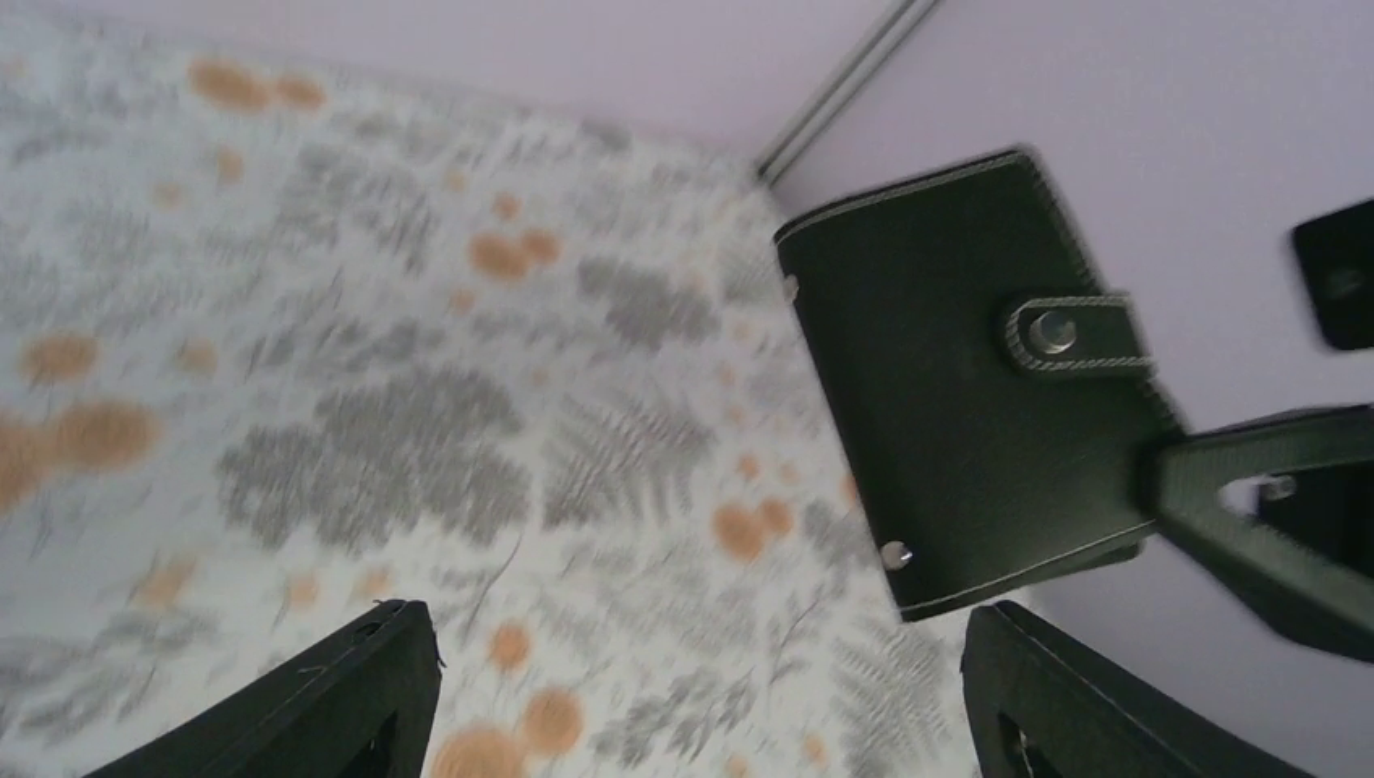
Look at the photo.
**open gripper how much for the black cover at (998, 430) in inches?**
3 in

**how far away is the black VIP card from the camera in this shot
Use inches.**
8 in

**Could you tell me how far apart the black VIP card at (1332, 239) and the black cover at (998, 430) really are in inches?**
5 in

